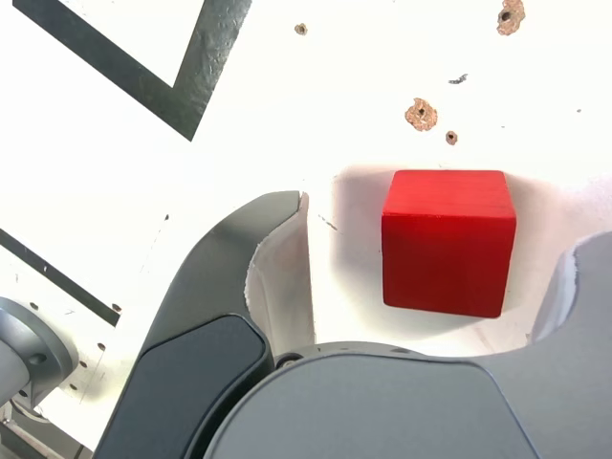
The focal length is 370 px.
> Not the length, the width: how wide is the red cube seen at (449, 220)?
Approx. 3.8 cm
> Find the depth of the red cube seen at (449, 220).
Approx. 11.2 cm
